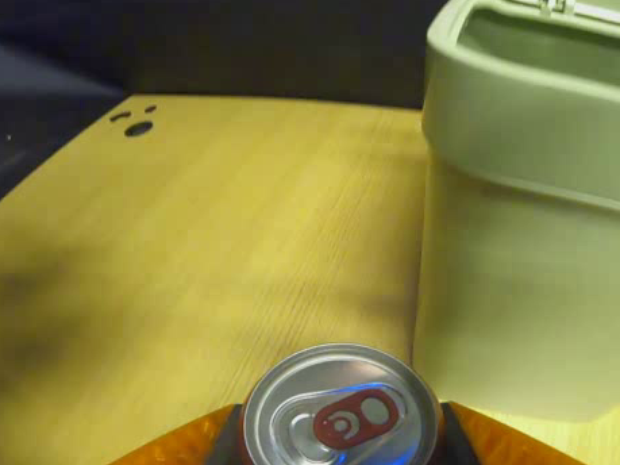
Say the depth of the green garbage bin near (x=595, y=275). Round it. Tell me briefly. Answer: Roughly 15 centimetres.
Farther one, pixel (x=374, y=64) or the pop can near (x=342, y=427)? Tell me briefly. Answer: Pixel (x=374, y=64) is farther.
Distance of pixel (x=80, y=222) from the lens? Round it. Tell me briefly. Answer: The depth is 53 centimetres.
Looking at this photo, what's the depth of pixel (x=527, y=379)? Round it. Tell me briefly. Answer: Around 23 centimetres.
Depth reading at pixel (x=108, y=77)? Round it. Tell me briefly. Answer: It's 76 centimetres away.
